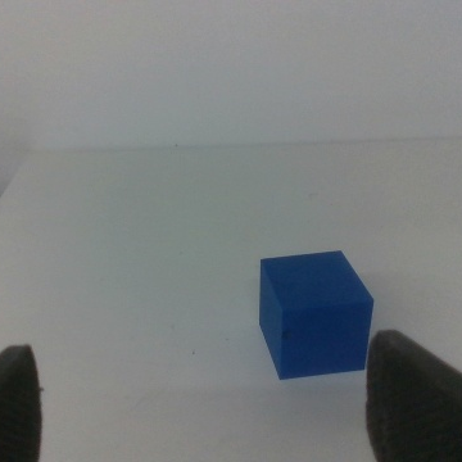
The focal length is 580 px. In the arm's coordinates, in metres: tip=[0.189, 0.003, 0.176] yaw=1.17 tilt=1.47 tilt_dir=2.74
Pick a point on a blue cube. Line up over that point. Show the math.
Blue cube: pixel (315, 297)
Spot straight below the gripper: below the image
Error right in the image ≈ 0.061 m
Error up in the image ≈ 0.167 m
Image right, in the arm's axes = (cos(yaw), sin(yaw)) = (cos(1.17), sin(1.17)) = (0.390, 0.921)
Image up, in the arm's axes = (-sin(yaw), cos(yaw)) = (-0.921, 0.390)
Move = error right · image right + error up · image up = 0.061 · (0.390, 0.921) + 0.167 · (-0.921, 0.390) = (-0.130, 0.121) m
New position = tip + move = (0.189, 0.003) + (-0.130, 0.121) = (0.059, 0.124) m
Distance to move = √((-0.130)² + 0.121²) = 0.178 m
Lined up to begin with (within 0.02 m)? 0.178 ≥ 0.02, so no
